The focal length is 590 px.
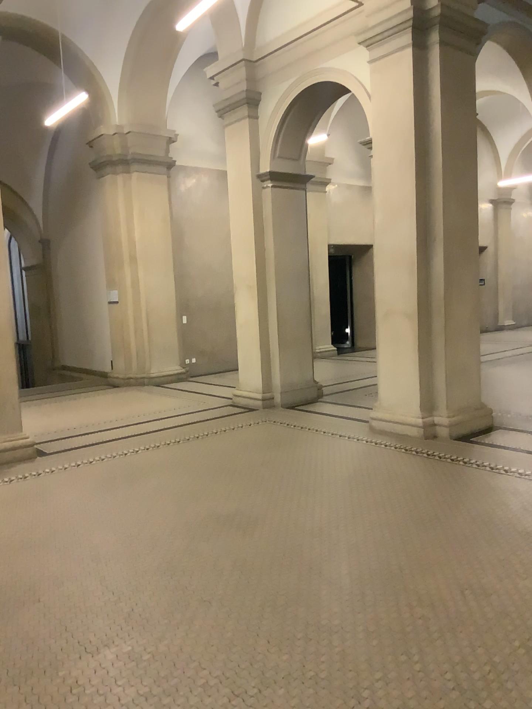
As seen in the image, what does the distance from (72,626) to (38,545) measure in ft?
3.57

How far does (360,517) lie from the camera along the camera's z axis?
399 cm

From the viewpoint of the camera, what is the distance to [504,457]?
5.00 metres

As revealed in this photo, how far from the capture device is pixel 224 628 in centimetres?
277

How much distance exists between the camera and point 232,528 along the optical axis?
3920mm

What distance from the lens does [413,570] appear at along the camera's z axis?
321 cm

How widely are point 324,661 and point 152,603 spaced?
3.25 feet

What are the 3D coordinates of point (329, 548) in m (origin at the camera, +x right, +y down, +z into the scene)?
(0.39, 1.22, 3.55)

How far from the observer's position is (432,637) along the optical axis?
2611 mm

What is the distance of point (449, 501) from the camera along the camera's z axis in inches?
165

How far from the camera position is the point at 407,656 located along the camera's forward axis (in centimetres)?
249

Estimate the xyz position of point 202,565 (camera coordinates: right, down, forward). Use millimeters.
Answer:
(-364, 1272, 3428)

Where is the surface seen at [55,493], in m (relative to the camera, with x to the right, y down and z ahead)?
(-1.70, 1.19, 4.79)

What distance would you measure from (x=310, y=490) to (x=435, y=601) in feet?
5.75

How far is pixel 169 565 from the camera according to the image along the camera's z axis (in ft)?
11.3
